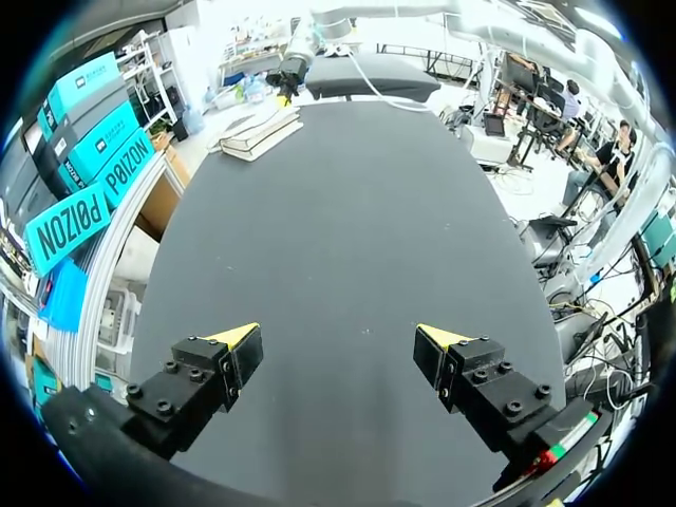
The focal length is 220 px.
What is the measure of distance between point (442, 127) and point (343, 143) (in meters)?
0.306

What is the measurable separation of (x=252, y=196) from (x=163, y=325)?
0.286 metres

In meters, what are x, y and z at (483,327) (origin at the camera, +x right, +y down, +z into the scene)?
(0.192, 0.101, 0.238)

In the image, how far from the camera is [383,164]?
0.423 metres

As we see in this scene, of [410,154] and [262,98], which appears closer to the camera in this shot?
[410,154]

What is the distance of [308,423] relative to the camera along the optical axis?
197 millimetres

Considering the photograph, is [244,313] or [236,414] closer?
[236,414]

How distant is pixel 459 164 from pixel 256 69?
4.639 meters

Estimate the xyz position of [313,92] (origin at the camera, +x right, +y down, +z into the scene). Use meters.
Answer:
(-0.123, -0.806, 0.919)

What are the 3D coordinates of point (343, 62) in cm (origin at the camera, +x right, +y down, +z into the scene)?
(4.3, -129.7, 112.9)

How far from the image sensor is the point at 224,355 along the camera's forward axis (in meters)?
0.073

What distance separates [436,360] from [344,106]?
0.747 meters

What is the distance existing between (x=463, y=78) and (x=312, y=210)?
16.659ft

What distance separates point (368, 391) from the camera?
21.5 centimetres

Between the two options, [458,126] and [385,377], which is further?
[458,126]

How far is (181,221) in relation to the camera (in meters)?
0.384

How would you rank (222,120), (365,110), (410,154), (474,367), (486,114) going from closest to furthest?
(474,367), (410,154), (365,110), (486,114), (222,120)

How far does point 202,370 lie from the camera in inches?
2.43

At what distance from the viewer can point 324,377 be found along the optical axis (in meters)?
0.227

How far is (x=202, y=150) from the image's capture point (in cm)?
219.3

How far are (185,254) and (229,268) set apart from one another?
11.4 cm

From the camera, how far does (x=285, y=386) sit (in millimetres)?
222

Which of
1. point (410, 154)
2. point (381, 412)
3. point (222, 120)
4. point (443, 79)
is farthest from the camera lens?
point (443, 79)
